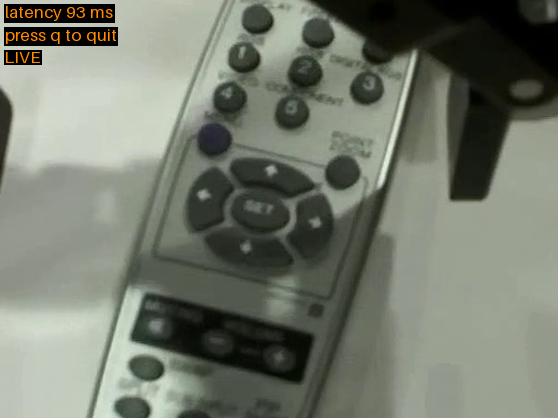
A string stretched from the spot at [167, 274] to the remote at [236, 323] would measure 0.02 metres.
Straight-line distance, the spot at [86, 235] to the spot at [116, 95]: 0.04 metres.
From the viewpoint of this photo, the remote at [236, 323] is 0.18 metres away.
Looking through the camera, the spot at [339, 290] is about 0.18 metres away.
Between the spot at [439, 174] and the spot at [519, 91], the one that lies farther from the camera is the spot at [439, 174].
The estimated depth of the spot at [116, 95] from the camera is 0.21 metres.
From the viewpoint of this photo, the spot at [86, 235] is 0.20 metres away.
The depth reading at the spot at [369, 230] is 0.19 metres.
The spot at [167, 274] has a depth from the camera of 0.19 metres.
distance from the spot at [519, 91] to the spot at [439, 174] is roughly 0.09 metres
